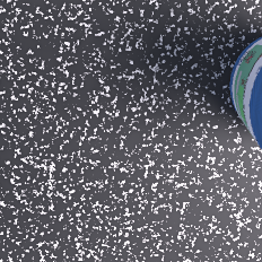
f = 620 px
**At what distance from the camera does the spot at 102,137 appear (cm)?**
27.1 centimeters

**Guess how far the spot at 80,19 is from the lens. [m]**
0.264 meters

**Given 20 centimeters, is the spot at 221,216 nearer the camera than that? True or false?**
False

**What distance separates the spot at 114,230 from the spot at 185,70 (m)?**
0.077 meters

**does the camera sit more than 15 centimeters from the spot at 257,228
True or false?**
True

